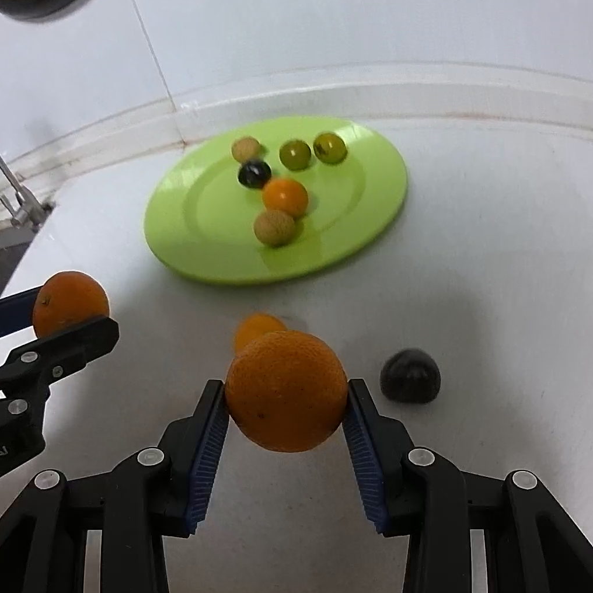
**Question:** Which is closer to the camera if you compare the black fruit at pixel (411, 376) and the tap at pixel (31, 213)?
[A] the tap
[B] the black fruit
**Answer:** [B] the black fruit

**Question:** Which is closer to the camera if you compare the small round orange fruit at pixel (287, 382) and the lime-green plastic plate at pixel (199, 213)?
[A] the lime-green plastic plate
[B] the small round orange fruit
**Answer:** [B] the small round orange fruit

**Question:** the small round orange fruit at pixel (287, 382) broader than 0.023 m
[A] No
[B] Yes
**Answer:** [B] Yes

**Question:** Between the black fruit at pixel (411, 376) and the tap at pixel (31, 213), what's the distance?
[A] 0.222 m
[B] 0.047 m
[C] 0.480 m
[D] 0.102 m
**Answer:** [C] 0.480 m

